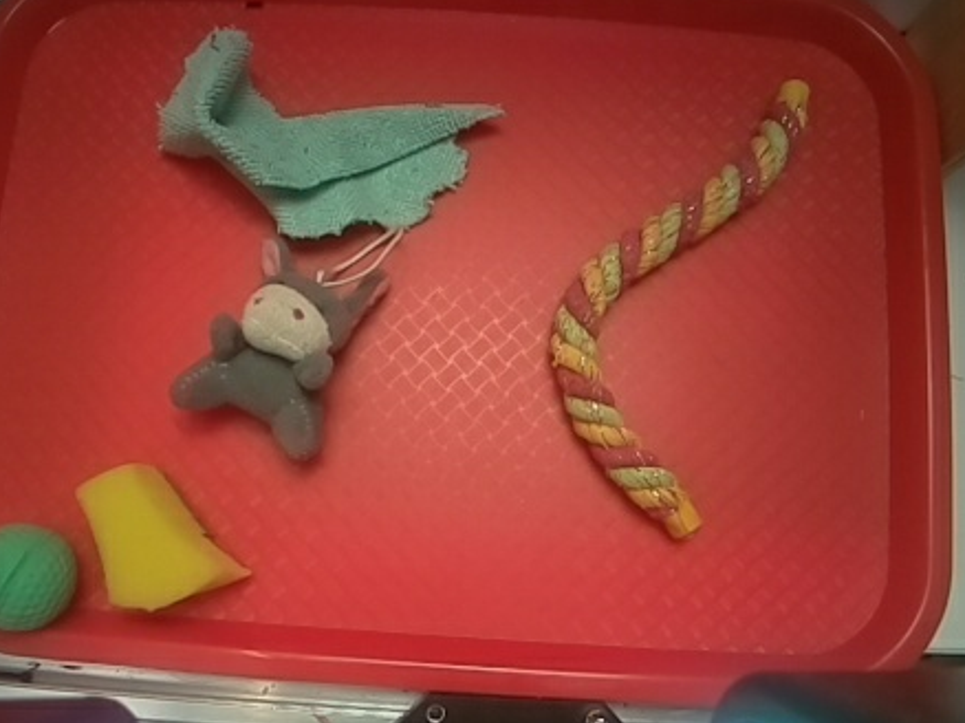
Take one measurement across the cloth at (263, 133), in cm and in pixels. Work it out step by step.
True size ≈ 11.6 cm
Opposite edges: (165, 104), (446, 187)
Size in pixels = √((446 − 165)² + (187 − 104)²) = 293 px
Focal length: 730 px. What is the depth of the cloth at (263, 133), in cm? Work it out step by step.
Distance = focal length × true size / size in pixels = 730 × 11.6 / 293 = 28.9 cm
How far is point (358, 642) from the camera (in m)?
0.280
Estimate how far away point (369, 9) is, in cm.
30.9
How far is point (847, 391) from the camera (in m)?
0.289
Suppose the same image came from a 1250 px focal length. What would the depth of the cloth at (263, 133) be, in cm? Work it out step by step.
Distance = focal length × true size / size in pixels = 1250 × 11.6 / 293 = 49.5 cm
